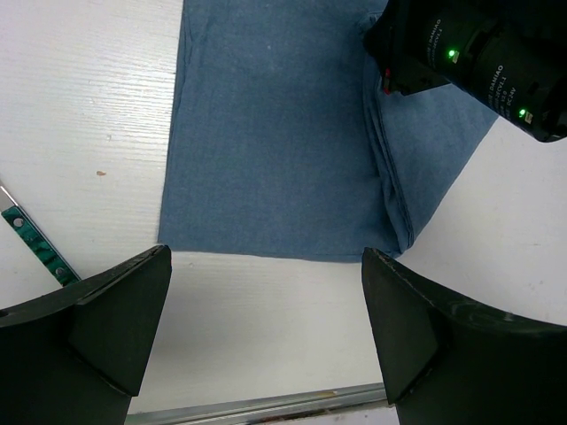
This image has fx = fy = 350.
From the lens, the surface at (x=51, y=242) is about 271 mm away.
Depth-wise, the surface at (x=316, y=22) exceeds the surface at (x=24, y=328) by 253 mm.
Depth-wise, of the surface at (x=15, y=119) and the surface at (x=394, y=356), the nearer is the surface at (x=394, y=356).
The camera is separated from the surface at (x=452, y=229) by 394 mm.
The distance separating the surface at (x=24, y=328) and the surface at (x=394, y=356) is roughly 96 mm.
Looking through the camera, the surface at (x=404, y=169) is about 354 mm away.
